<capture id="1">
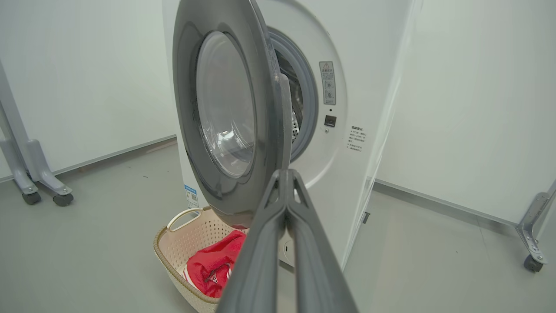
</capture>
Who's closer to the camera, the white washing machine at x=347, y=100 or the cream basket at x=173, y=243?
The white washing machine

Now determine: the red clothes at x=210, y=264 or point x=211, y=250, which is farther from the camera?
Point x=211, y=250

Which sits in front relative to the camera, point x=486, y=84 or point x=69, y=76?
Point x=486, y=84

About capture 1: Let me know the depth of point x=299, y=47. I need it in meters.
0.402 meters

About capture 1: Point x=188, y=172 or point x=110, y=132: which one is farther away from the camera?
Point x=110, y=132

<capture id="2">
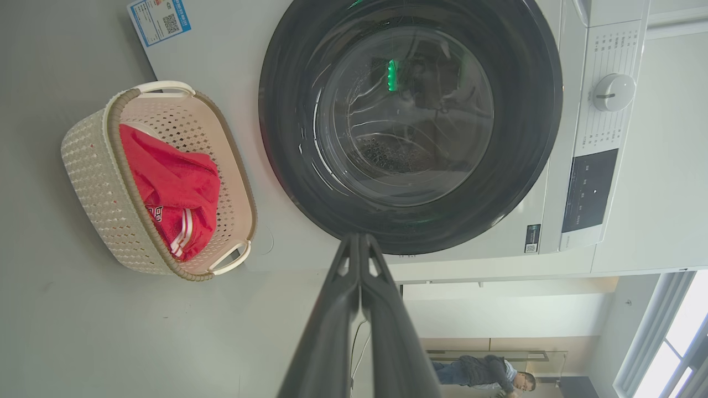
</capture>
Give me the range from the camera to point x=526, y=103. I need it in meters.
0.395 meters

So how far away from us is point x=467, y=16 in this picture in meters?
0.375 meters

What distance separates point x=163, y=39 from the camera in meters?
0.430 meters

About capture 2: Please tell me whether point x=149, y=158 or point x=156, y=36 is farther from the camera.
Point x=156, y=36

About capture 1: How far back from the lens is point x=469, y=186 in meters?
0.839 meters

